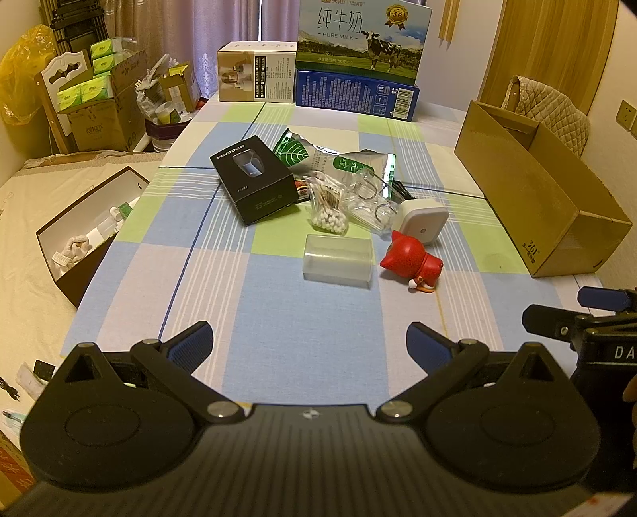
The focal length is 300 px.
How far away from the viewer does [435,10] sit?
91.3 cm

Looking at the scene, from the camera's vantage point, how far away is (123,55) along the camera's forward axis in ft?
3.090

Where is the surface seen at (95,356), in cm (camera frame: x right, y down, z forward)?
(-6.7, 3.2, 7.0)

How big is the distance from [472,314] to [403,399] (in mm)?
291

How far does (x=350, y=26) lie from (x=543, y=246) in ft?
1.771

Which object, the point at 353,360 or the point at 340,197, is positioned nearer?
the point at 353,360

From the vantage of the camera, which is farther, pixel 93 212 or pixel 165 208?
pixel 93 212

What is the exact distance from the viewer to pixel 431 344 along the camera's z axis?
10.9 centimetres

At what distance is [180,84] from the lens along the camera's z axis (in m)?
0.946

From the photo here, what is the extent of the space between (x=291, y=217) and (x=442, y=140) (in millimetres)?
430

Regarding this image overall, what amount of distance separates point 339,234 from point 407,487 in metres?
0.341

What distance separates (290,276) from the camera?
0.322m

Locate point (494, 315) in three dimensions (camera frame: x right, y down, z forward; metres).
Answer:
(0.219, 0.076, 0.302)

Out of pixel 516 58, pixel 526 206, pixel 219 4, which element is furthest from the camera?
pixel 219 4

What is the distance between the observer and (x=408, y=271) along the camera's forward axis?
12.27 inches

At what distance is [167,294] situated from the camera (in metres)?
0.291

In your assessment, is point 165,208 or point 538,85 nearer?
point 165,208

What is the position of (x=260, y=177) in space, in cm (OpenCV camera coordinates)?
(-6.2, -9.1, 35.4)

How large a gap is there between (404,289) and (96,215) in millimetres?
801

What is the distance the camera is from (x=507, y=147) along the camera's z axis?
0.378 metres

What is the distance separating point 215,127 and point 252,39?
1.151 meters

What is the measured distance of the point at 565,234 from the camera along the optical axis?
0.276 m

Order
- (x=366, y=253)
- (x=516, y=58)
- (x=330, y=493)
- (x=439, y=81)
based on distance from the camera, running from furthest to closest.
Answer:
(x=439, y=81)
(x=516, y=58)
(x=366, y=253)
(x=330, y=493)
